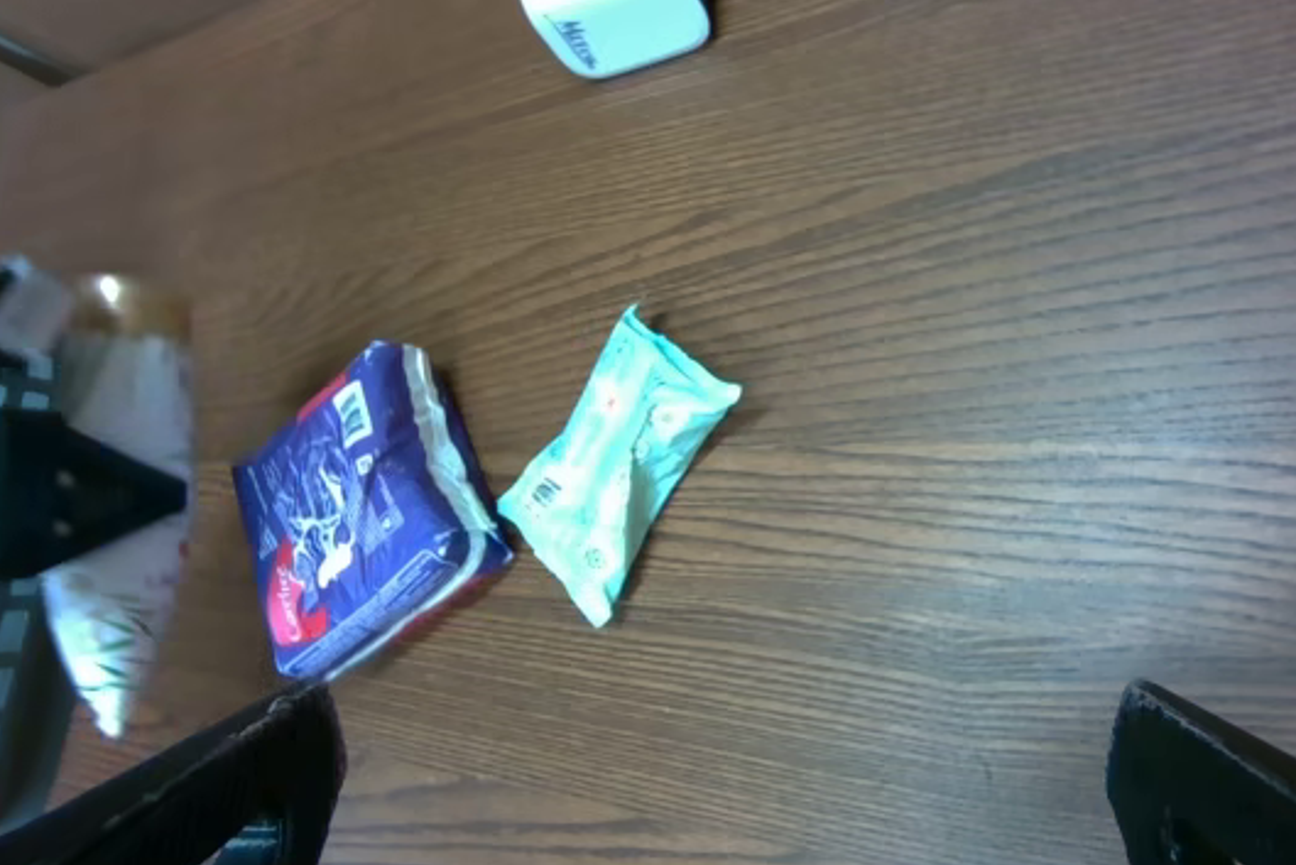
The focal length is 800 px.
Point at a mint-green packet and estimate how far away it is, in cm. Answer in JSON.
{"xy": [584, 501], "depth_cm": 36.3}
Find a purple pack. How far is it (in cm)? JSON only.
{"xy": [371, 523], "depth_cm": 37.5}
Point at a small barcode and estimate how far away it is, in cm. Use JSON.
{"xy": [349, 398], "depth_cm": 39.6}
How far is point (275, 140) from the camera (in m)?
0.582
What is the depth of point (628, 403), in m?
0.357
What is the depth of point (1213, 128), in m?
0.298
